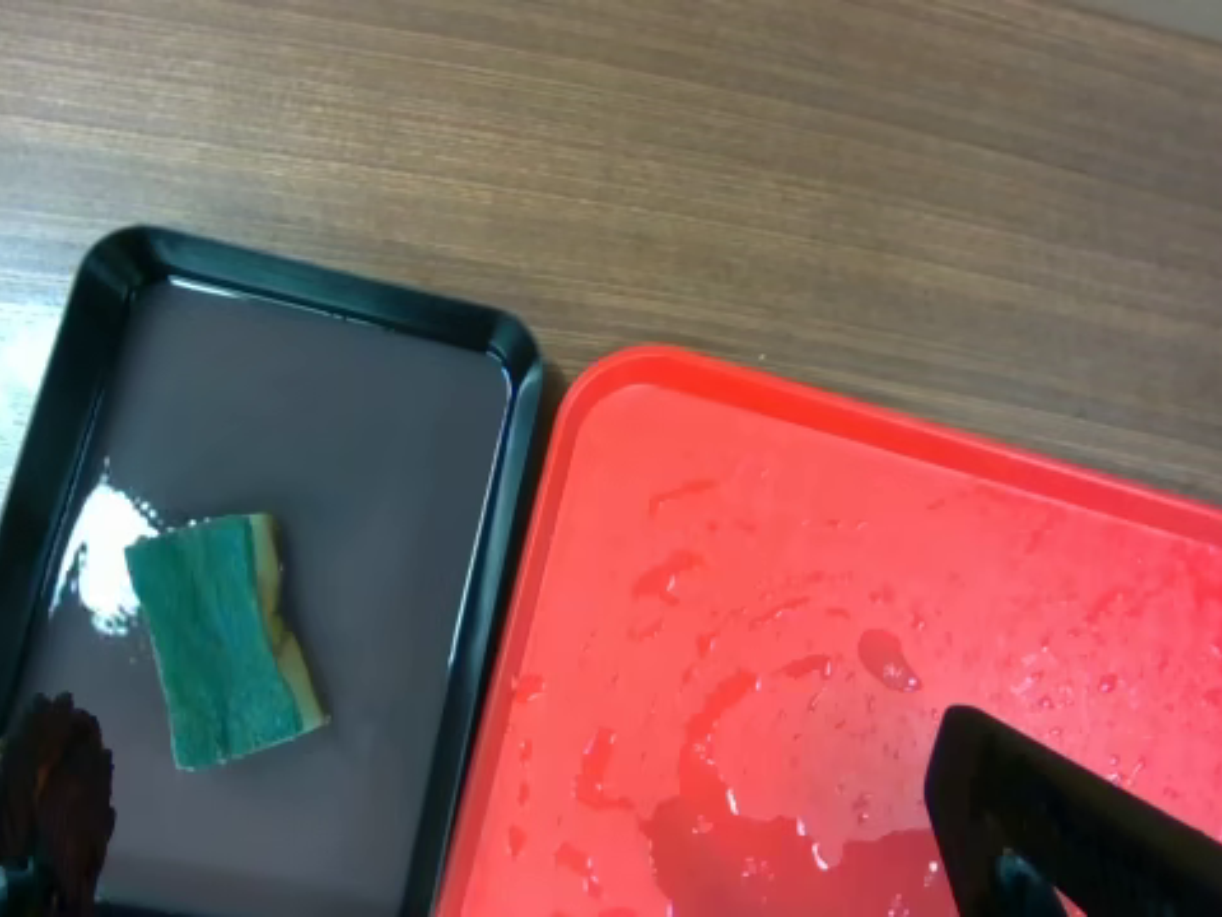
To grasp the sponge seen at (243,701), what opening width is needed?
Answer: 4.9 centimeters, roughly.
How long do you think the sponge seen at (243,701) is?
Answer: 8.8 centimeters.
